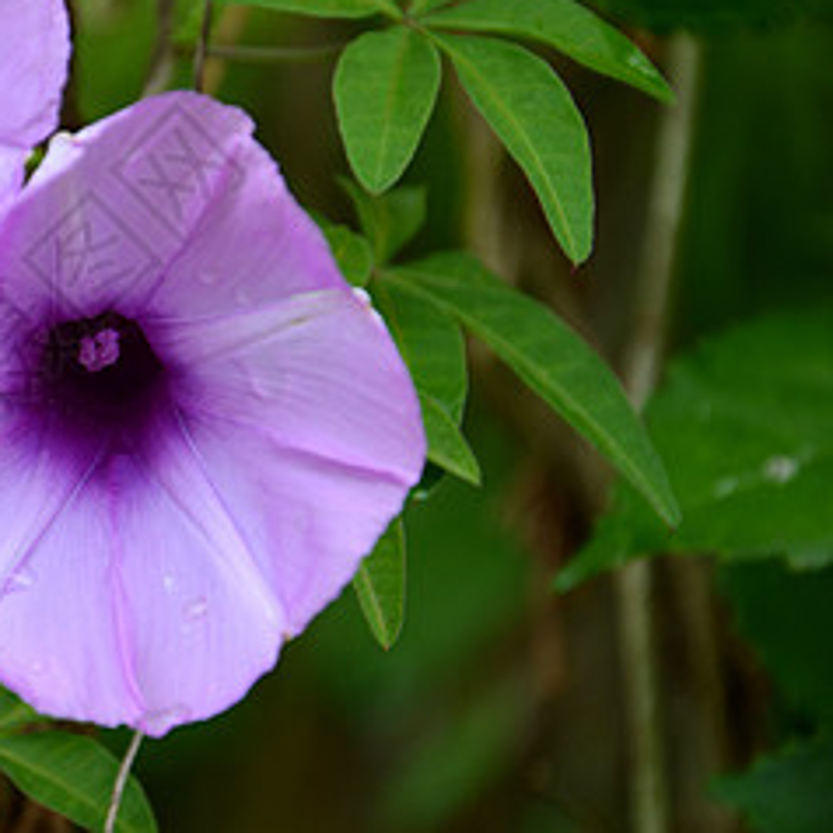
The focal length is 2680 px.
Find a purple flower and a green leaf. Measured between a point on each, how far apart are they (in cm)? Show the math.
Purple flower: pixel (106, 432), depth ≈ 30.5 cm
Green leaf: pixel (544, 365), depth ≈ 31.6 cm
Gap in the image plane ≈ 5.2 cm
Depth gap = 31.6 − 30.5 = 1.1 cm
Straight-line distance = √(gap in the image plane² + depth gap²) = √(5.2² + 1.1²) = 5.3 cm
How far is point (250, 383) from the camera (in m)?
0.287
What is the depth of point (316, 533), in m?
0.281
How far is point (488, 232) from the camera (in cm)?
43.0
